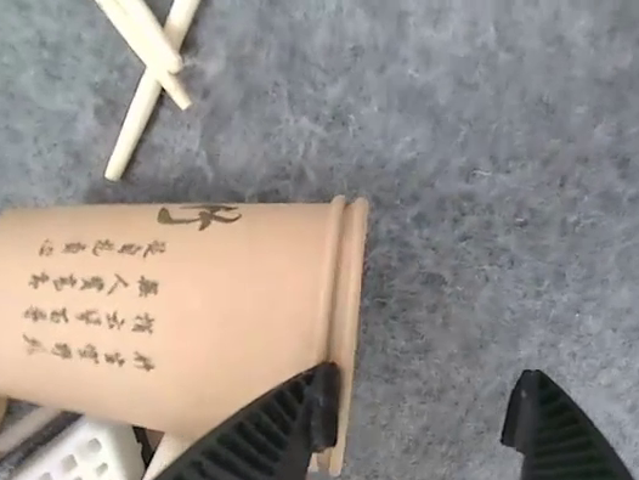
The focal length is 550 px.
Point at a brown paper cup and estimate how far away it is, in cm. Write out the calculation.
Location: (154, 316)
Edges: (152, 428), (172, 205)
Span in pixels = sqrt((172 - 152)^2 + (428 - 205)^2) = 224 px
True span: about 6.1 cm
Depth = focal length * true span / span in pixels = 550 * 6.1 / 224 = 15.0 cm
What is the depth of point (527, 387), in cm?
12.0
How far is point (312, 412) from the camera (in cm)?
11.5
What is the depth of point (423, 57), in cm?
16.2
